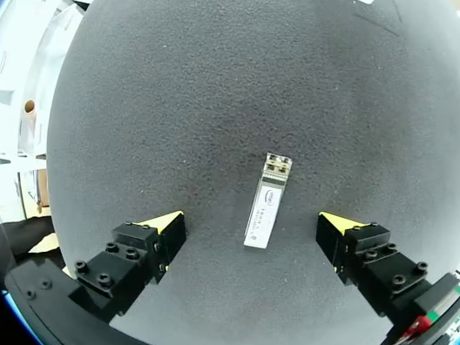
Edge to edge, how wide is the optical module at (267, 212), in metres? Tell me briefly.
Width-wise, the optical module at (267, 212) comes in at 0.014 metres.
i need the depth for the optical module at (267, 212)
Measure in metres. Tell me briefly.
Measured from the camera, the optical module at (267, 212) is 0.097 metres away.
